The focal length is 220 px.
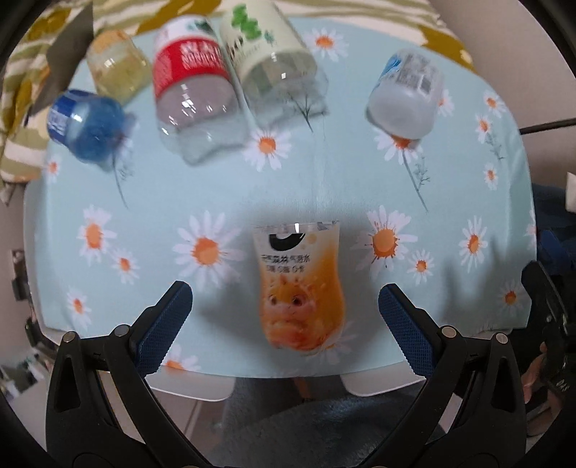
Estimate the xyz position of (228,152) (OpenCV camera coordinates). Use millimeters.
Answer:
(-49, -57, 175)

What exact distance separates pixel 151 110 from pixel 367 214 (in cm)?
22.8

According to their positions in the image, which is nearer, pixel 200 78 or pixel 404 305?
pixel 404 305

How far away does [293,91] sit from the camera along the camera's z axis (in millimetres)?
156

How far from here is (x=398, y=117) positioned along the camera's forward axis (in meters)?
0.155

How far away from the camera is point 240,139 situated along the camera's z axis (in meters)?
0.176

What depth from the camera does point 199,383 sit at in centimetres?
15.5

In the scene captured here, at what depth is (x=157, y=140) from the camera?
17.1 cm

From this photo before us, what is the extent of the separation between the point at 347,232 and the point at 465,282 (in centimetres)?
17.4

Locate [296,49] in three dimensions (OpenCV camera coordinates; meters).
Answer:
(0.007, -0.120, 0.121)

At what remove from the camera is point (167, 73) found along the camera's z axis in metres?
0.115

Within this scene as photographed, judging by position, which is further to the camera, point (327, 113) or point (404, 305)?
point (327, 113)

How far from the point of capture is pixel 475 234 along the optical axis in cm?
19.4

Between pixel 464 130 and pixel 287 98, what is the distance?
0.227 meters

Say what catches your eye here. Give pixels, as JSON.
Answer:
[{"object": "orange-printed clear plastic cup", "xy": [300, 286]}]

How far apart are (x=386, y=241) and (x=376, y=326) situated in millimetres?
84

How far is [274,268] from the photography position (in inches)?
5.02

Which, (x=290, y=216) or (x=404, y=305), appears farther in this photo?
(x=290, y=216)
